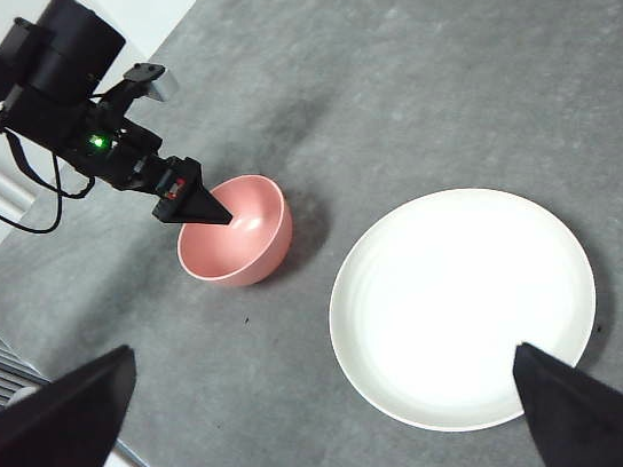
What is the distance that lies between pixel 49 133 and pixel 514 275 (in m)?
0.378

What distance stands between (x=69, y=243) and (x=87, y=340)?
17.1 cm

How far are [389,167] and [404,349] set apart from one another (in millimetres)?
195

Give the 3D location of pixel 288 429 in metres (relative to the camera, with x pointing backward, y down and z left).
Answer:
(-0.418, 0.159, 0.019)

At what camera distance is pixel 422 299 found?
42.1 cm

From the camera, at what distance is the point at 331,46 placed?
0.673 m

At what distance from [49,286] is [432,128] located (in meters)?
0.501

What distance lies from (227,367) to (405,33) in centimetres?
43.5

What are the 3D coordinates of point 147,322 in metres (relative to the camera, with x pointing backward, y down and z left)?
(-0.551, 0.094, 0.173)

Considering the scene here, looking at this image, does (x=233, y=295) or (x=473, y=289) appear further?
(x=233, y=295)

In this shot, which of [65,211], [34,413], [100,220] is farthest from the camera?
[65,211]

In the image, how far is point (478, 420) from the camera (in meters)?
0.347

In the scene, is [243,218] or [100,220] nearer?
[243,218]

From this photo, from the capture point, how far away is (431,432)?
0.371 meters

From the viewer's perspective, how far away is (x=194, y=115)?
72.6cm

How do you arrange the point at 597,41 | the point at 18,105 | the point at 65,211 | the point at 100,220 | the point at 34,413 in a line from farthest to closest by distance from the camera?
1. the point at 65,211
2. the point at 100,220
3. the point at 597,41
4. the point at 18,105
5. the point at 34,413

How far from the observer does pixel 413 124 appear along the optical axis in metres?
0.537

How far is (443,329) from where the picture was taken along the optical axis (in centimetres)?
40.1

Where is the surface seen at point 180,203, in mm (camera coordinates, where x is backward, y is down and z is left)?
(-481, -28, 121)

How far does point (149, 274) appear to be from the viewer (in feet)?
1.934

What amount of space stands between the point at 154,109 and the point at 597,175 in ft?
1.998

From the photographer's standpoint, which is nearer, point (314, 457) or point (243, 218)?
point (314, 457)

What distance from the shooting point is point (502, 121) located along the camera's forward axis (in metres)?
0.489
